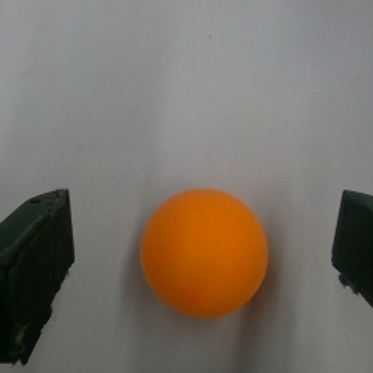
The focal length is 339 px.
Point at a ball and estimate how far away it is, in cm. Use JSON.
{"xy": [202, 254], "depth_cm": 9.5}
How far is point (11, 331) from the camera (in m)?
0.07
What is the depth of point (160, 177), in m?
0.14
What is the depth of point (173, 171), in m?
0.14
